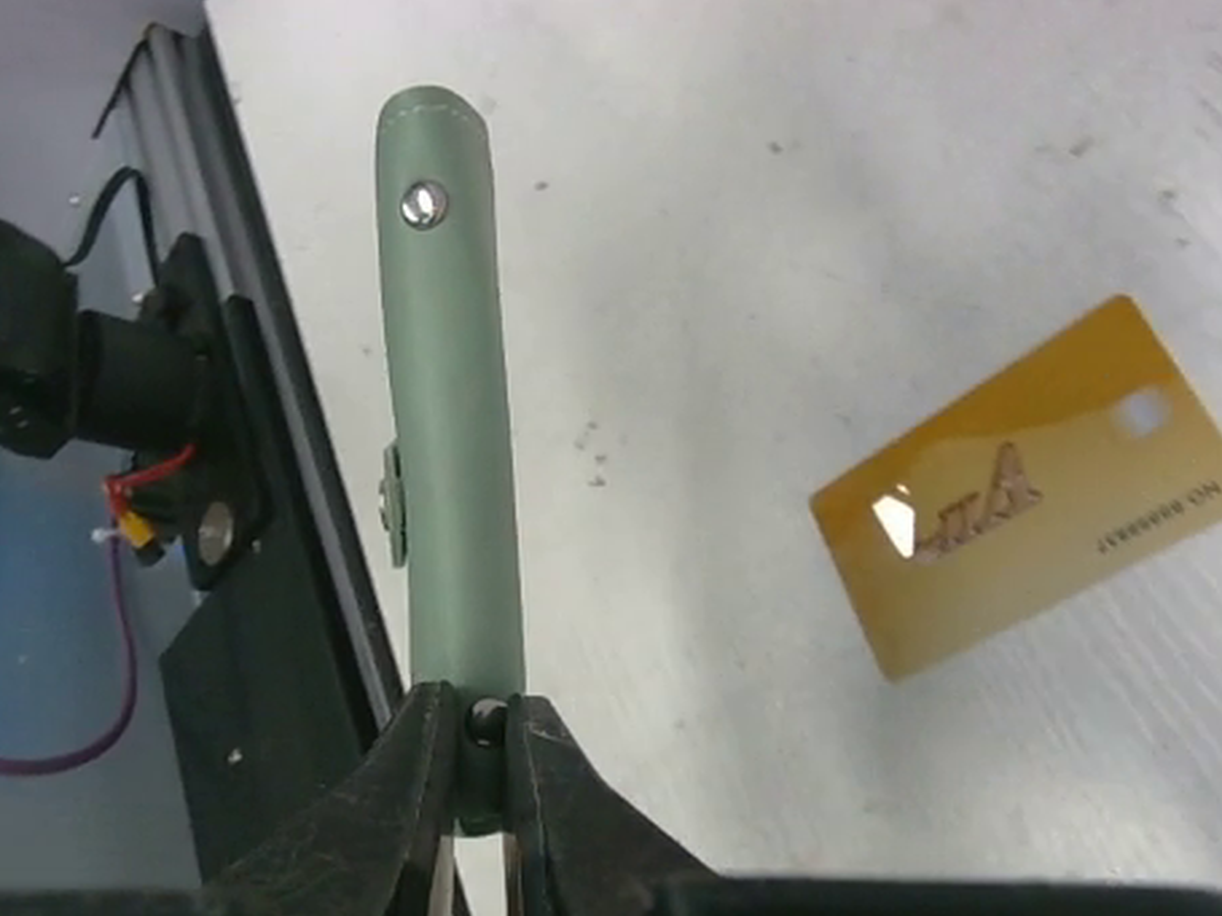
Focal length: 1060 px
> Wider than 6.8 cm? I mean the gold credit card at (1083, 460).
No
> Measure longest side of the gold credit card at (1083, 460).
8.4 cm
